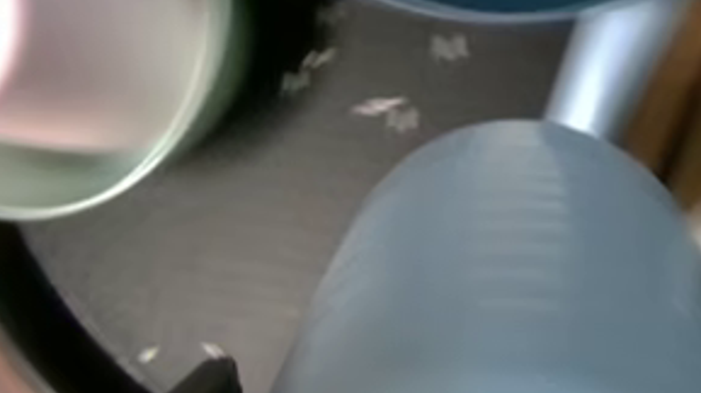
[request] distance from camera to pixel 255,209 in centimetres? Format: JSON
[reply] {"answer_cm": 28.4}
[request] distance from camera to pixel 32,49 in centimetres? Format: JSON
[reply] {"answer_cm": 21.0}
[request] distance from camera to pixel 30,37 in centimetres? Format: JSON
[reply] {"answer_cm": 20.8}
[request] distance from camera to pixel 180,335 in centimetres? Format: JSON
[reply] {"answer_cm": 29.5}
